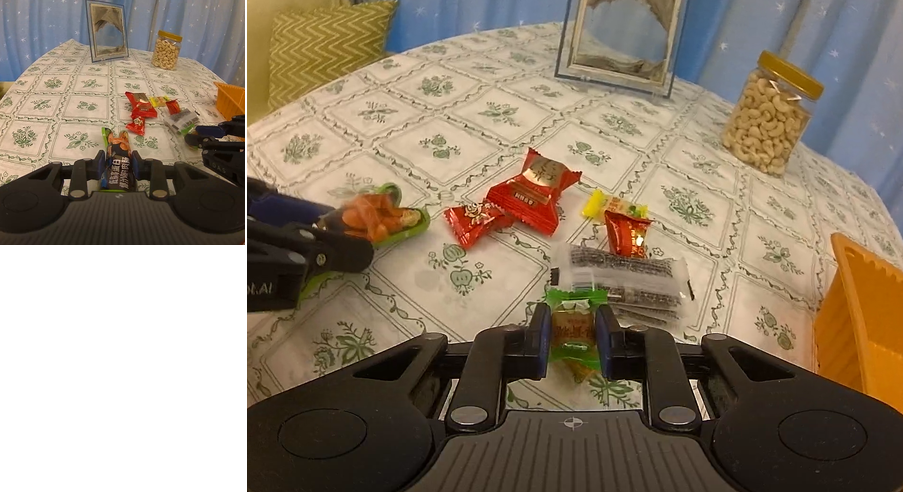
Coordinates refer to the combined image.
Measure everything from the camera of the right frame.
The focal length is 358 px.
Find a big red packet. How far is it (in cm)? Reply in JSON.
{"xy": [533, 191], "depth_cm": 22.9}
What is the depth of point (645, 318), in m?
0.199
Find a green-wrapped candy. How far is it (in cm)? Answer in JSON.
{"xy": [574, 325], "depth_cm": 12.8}
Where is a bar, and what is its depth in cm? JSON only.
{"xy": [384, 218], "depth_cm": 17.4}
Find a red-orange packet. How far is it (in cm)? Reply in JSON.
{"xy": [629, 234], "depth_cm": 22.4}
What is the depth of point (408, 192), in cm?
23.4
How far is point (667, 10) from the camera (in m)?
0.415
